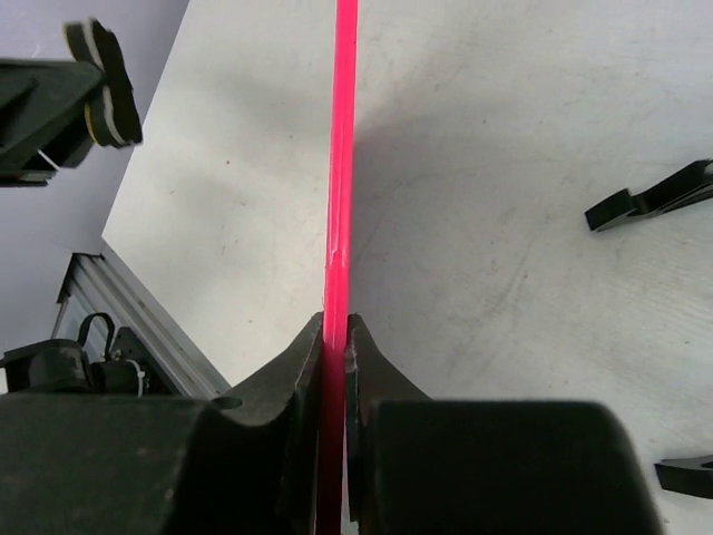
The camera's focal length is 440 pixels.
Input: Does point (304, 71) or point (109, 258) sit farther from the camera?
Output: Point (109, 258).
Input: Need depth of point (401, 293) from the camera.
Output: 35.9cm.
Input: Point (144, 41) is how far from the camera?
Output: 66.9cm.
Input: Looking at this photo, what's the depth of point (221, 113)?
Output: 55.2cm.
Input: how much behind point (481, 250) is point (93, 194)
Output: 39.0cm.
